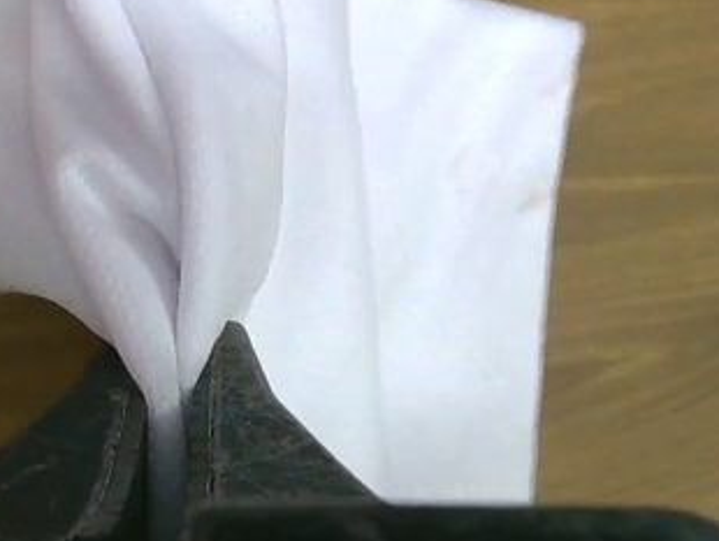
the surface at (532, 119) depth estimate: 0.290 m
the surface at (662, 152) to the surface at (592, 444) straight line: 0.104 m
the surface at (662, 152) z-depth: 0.331 m
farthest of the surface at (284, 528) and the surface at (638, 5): the surface at (638, 5)
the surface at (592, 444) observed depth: 0.310 m
